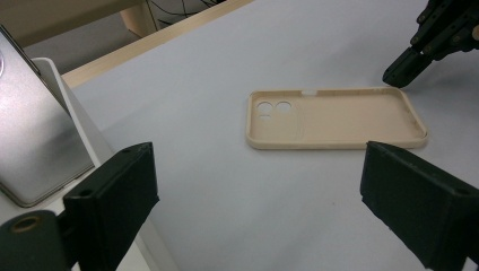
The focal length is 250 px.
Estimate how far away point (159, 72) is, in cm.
35.3
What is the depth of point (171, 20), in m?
2.02
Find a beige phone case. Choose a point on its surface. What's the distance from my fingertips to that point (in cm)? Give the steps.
Where the fingertips would meet: at (260, 152), depth ≈ 11.4 cm
Beige phone case: at (328, 119), depth ≈ 26.2 cm
Ahead = object depth - fingertip depth = 26.2 - 11.4 = 14.8 cm
Right of the fingertips ≈ 8.5 cm
Down from the fingertips ≈ -2.5 cm
Straight-line distance = sqrt(ahead^2 + right^2 + down^2) = sqrt(14.8^2 + 8.5^2 + (-2.5)^2) = 17.2 cm
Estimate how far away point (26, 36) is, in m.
1.27
